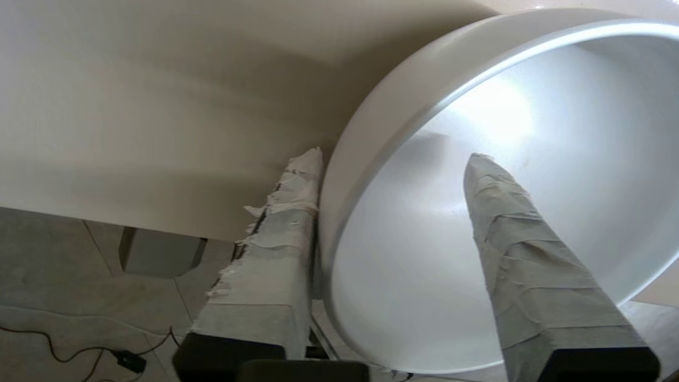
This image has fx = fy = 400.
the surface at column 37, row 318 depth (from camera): 1.41 m
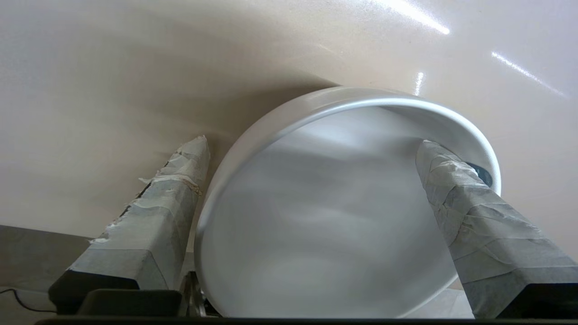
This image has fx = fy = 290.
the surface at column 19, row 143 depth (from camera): 0.13 m
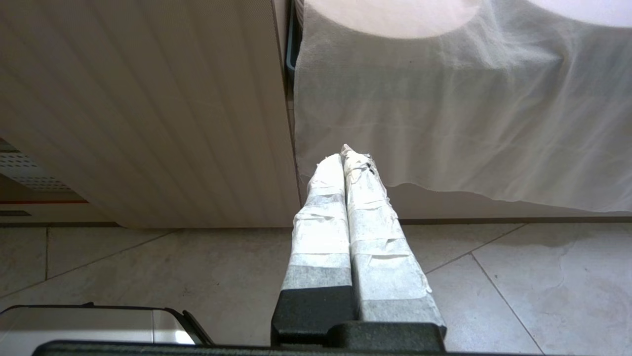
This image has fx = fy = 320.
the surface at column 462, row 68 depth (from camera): 0.36 m
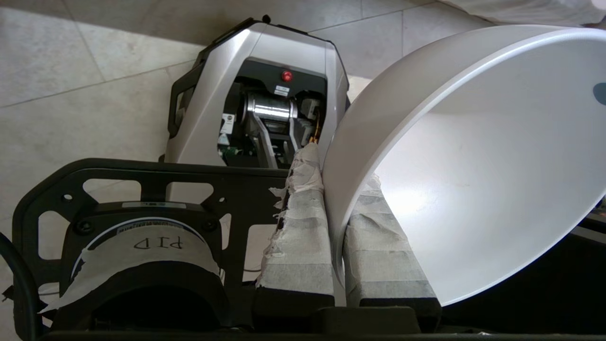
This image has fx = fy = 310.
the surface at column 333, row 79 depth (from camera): 0.92 m
